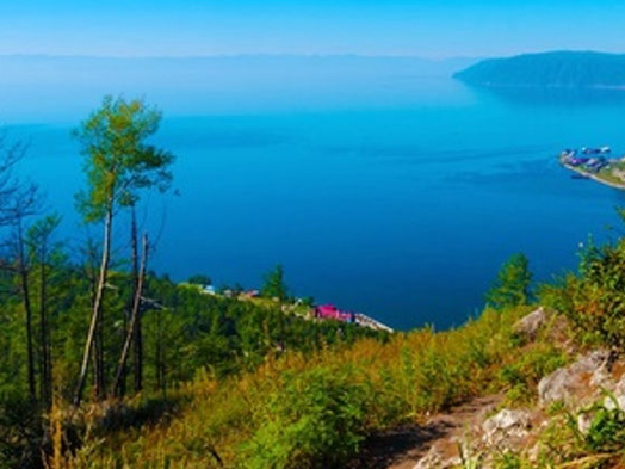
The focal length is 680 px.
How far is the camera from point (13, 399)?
1421cm

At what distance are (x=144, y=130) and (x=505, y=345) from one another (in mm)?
12209

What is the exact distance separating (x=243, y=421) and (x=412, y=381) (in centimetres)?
438

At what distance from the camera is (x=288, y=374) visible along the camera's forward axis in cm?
1240

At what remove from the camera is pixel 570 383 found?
7589mm

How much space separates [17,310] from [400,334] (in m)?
24.7

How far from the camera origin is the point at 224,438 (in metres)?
13.5

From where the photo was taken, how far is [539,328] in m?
11.9

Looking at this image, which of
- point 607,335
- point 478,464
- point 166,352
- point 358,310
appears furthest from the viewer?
point 358,310

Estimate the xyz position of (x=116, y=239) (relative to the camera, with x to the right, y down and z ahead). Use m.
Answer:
(-6.63, 0.11, 26.13)

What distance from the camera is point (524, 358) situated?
10.2m

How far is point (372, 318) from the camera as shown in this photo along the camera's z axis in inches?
3000

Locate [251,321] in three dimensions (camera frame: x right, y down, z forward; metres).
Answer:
(-2.96, 4.65, 38.64)

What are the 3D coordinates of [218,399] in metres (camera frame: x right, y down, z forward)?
(-2.09, 3.98, 17.64)

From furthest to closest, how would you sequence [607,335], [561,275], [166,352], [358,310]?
[358,310], [166,352], [561,275], [607,335]

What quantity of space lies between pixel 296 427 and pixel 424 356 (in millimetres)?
3963

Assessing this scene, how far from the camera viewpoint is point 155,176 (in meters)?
21.7

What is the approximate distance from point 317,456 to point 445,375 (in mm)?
2984

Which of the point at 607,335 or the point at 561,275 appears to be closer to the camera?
the point at 607,335

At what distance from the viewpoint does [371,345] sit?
16.4 meters

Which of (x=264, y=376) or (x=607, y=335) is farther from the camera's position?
(x=264, y=376)

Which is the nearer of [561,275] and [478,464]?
[478,464]

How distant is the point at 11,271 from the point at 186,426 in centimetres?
1027
